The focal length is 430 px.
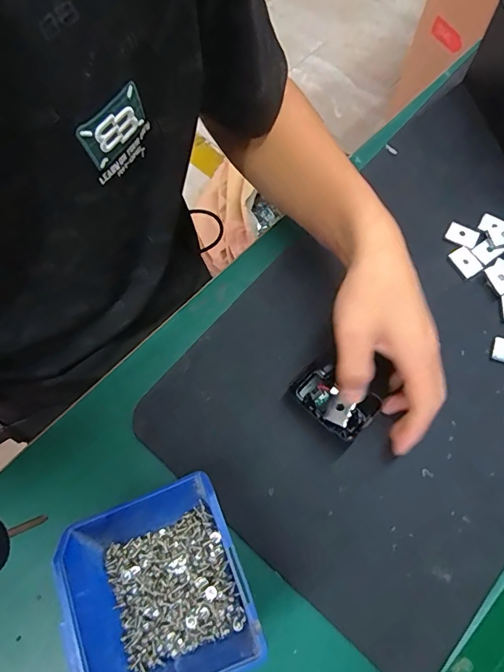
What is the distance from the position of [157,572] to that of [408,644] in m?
0.189

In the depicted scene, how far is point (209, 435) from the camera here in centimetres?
35.2

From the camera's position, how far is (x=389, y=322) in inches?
11.39

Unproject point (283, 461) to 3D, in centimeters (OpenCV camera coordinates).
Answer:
(2.6, 10.3, 34.4)

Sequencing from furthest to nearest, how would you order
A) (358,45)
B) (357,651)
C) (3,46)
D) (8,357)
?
(358,45) → (8,357) → (357,651) → (3,46)

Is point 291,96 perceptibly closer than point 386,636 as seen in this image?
No

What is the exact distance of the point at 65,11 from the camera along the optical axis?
0.202m

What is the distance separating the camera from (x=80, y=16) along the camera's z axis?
20.7cm

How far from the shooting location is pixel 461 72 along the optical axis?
471 millimetres

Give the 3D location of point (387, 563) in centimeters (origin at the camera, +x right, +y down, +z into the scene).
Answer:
(10.2, 17.2, 31.1)

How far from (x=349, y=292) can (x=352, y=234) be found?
44 millimetres

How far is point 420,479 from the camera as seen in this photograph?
1.095 feet

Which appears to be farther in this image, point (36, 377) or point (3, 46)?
point (36, 377)

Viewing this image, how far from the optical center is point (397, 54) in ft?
5.017

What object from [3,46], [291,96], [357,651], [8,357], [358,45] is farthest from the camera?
[358,45]

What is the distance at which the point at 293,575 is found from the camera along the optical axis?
31.1 centimetres

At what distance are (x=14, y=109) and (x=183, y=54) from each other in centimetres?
10.1

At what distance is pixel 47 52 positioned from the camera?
206mm

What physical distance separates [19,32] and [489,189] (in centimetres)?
40.9

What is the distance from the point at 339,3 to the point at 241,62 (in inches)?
69.37

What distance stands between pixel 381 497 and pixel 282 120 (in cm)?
31.2

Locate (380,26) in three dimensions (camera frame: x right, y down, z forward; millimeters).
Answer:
(481, -1151, 1631)

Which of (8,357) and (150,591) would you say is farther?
(8,357)
